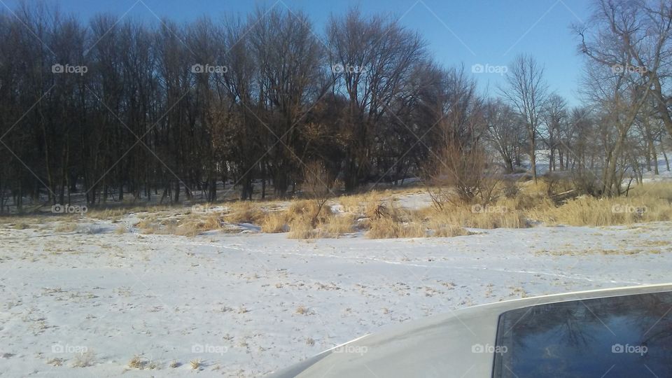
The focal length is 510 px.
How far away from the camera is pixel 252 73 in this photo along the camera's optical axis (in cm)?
3644

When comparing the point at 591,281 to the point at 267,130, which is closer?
the point at 591,281

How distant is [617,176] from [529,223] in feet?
31.6

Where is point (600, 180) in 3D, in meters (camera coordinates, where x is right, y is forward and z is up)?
(12.47, 24.00, 0.41)

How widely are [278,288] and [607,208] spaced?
13.7m

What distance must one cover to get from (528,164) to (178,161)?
42986mm

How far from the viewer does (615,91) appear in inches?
922

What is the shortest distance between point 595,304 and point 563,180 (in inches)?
1009

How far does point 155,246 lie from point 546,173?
962 inches

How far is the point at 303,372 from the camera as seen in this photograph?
292 cm

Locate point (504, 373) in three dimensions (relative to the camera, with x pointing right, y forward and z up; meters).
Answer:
(0.70, 2.11, -0.76)

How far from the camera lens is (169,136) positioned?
39.0 metres

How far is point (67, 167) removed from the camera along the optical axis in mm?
33938

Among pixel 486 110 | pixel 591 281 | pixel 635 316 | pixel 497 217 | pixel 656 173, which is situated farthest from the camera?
pixel 486 110

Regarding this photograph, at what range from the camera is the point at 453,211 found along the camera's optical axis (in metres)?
19.5

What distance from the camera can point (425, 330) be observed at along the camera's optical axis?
3.11 m

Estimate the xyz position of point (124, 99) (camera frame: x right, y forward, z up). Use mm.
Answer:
(-15439, 37188, 6558)

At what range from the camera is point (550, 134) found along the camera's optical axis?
45.0 metres

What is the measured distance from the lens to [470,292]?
26.5 feet

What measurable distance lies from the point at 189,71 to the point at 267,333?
32866mm

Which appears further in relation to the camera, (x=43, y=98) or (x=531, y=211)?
(x=43, y=98)

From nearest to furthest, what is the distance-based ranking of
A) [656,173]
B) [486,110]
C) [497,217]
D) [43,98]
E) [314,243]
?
[314,243], [497,217], [43,98], [656,173], [486,110]

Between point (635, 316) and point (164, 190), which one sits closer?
point (635, 316)
